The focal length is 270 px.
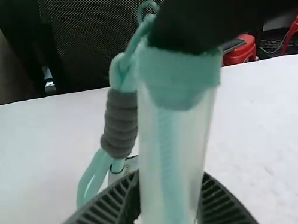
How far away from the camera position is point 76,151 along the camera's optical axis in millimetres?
386

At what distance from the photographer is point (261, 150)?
32.9 centimetres

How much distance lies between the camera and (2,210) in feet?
1.061

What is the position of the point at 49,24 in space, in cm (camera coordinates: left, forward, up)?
(22.1, 62.4, 19.3)

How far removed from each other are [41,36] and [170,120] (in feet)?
2.083

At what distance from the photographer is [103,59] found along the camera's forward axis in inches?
27.13

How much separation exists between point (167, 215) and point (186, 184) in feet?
0.054

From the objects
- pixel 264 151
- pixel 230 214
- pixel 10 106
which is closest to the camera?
pixel 230 214

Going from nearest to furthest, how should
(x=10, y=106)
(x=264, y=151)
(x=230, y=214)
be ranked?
1. (x=230, y=214)
2. (x=264, y=151)
3. (x=10, y=106)

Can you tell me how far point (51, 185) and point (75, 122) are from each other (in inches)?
5.02

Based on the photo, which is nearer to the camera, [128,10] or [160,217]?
[160,217]

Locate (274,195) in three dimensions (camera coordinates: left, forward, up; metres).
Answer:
(-0.133, 0.278, -0.088)

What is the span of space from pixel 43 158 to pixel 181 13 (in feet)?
1.198

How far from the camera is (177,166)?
0.311ft

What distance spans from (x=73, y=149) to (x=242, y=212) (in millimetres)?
330

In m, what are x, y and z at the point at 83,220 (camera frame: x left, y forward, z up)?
(0.022, 0.090, -0.036)

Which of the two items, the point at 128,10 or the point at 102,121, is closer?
the point at 102,121

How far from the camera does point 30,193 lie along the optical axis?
0.337 meters

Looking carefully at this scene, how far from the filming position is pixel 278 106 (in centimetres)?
39.2

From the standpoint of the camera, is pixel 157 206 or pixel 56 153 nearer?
pixel 157 206

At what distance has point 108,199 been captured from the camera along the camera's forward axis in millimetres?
102

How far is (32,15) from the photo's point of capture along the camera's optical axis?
0.606 m

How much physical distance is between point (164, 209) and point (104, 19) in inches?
23.27
